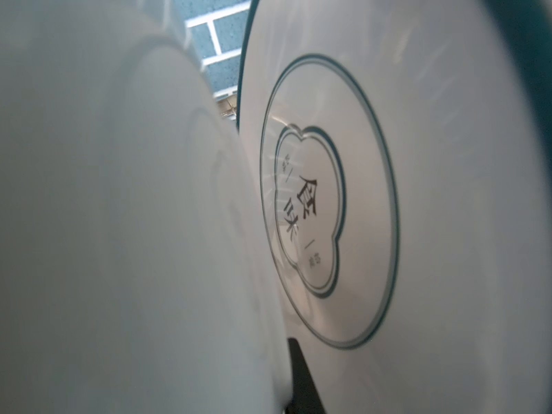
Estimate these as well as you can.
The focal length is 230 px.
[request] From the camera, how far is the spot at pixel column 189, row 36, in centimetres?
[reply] 25.3
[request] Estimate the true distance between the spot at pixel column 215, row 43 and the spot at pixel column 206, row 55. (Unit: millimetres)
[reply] 18
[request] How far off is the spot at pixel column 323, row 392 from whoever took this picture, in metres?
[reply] 0.113
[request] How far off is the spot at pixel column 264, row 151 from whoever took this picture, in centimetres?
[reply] 15.9
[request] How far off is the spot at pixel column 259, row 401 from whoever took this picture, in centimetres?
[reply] 7.3
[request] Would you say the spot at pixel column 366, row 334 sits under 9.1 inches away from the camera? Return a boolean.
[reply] True
